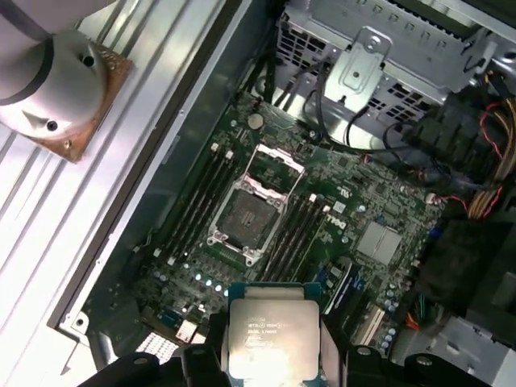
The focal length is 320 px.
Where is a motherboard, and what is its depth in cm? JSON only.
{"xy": [276, 207], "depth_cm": 40.1}
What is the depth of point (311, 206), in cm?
40.0
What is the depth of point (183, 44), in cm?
43.4
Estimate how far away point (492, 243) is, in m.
0.301
